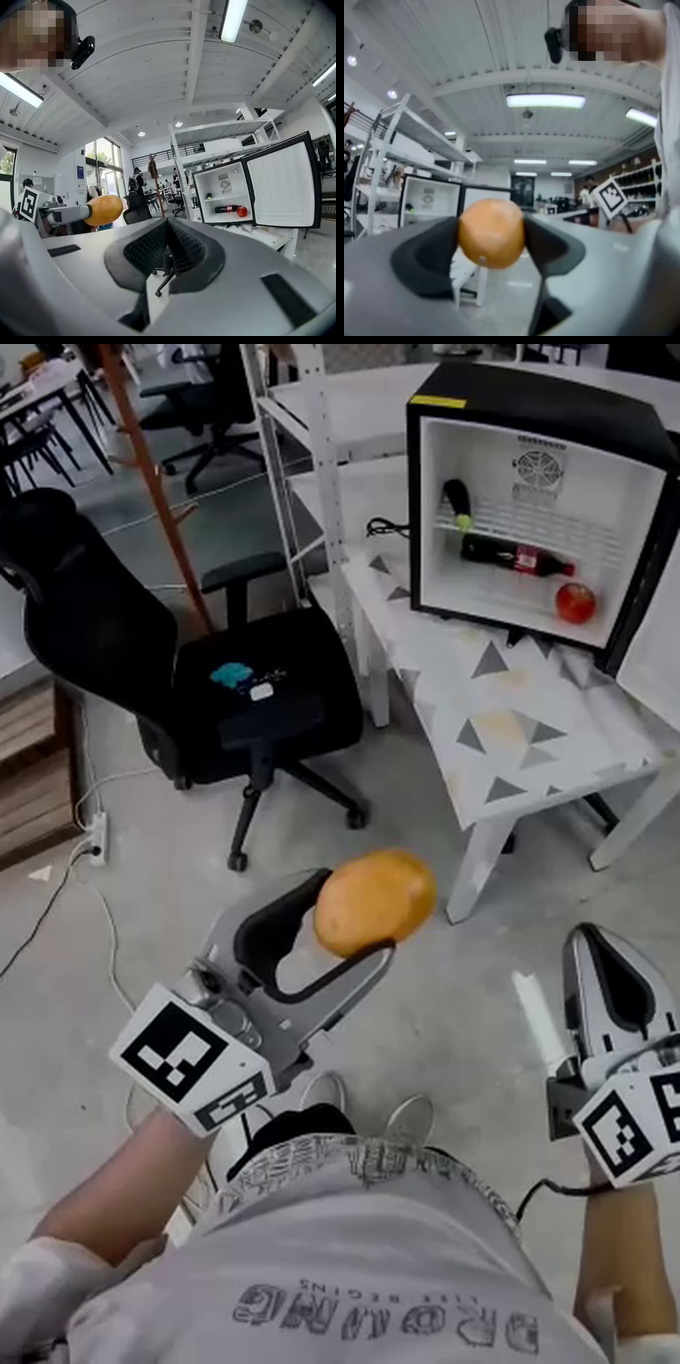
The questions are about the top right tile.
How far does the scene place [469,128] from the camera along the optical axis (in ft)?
9.139

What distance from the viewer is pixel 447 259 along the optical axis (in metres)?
0.062

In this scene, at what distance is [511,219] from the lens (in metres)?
0.091

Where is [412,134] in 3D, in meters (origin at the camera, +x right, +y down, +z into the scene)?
(-1.381, -0.471, 1.130)

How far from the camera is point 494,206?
95 millimetres

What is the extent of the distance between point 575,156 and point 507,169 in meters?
3.059

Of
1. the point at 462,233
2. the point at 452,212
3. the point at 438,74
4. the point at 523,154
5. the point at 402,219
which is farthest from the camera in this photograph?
the point at 523,154

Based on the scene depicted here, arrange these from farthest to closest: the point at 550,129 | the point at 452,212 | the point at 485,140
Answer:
the point at 485,140
the point at 550,129
the point at 452,212

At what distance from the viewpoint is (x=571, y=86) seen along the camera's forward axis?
1495 millimetres

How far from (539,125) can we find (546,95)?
4.251ft

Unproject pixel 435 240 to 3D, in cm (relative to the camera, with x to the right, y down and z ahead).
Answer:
(-4.6, 4.8, 5.4)

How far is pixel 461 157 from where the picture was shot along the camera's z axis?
81.75 inches

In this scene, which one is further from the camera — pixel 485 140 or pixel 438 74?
pixel 485 140

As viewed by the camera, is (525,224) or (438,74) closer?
(525,224)

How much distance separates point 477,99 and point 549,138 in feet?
6.998

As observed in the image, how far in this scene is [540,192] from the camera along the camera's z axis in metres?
5.752

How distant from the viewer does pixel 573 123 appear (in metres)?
2.467

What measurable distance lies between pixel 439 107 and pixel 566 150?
162.25 inches

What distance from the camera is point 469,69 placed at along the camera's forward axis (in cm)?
122.3

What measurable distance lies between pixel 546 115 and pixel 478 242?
8.672ft

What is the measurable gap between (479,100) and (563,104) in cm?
148.0

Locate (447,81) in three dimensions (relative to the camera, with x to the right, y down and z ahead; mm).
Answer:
(-1010, -1469, 1333)

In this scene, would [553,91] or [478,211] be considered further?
[553,91]
